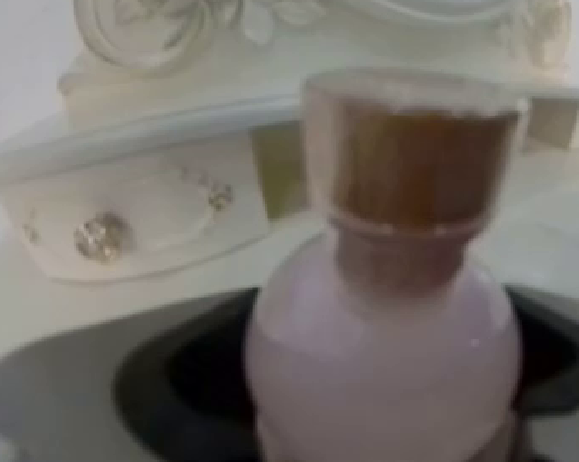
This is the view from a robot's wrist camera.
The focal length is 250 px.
Prompt: Tell me if point (517, 32) is nearer to the camera than 9 cm. (yes/no)
Response: no

Prompt: please estimate depth for point (294, 100)
Tell me briefly.
Response: Its depth is about 11.2 cm.

Prompt: Point (544, 46) is how far from the camera? Tell me briefly.
Response: It's 18.3 cm away.

Prompt: Estimate the distance between the camera and point (326, 17). Tell me briefly.
Response: Maybe 17.2 cm.

Prompt: How far from the camera would you say point (154, 71) is? Tell me briefly.
Response: It's roughly 18.4 cm from the lens.

Prompt: Point (427, 49) and point (205, 21): which one is nearer to the camera? Tell me briefly.
Response: That would be point (205, 21).

